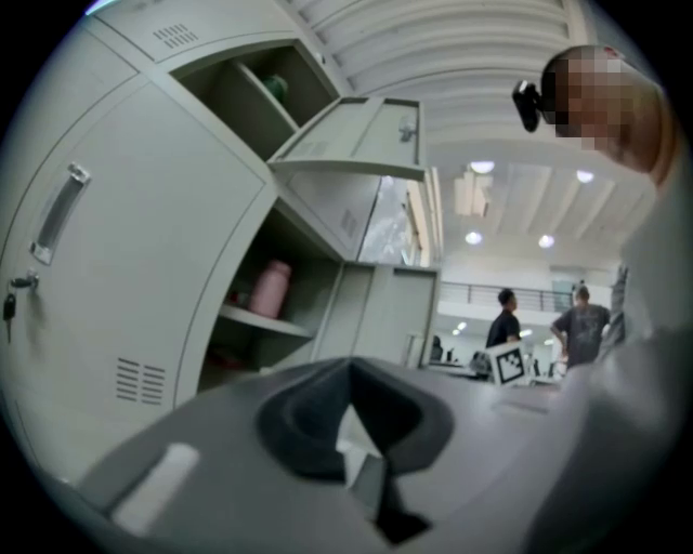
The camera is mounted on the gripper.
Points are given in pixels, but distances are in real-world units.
As the crow flies, point (493, 206) to point (473, 192) is 0.76 m.
For point (210, 256) versus point (455, 291), the deeper object is point (455, 291).
Subtracting the depth of point (493, 206) from that of point (494, 264) gives 1.53 m.
Along the camera's viewing axis, point (445, 186) is 3.75 m out.
Of point (377, 300) and point (473, 192), the shallower in depth is point (377, 300).
The segment joining point (445, 186) and point (377, 300) has a length of 4.95 m.
As the crow flies, point (494, 264) to point (455, 291) is 1.89 m.
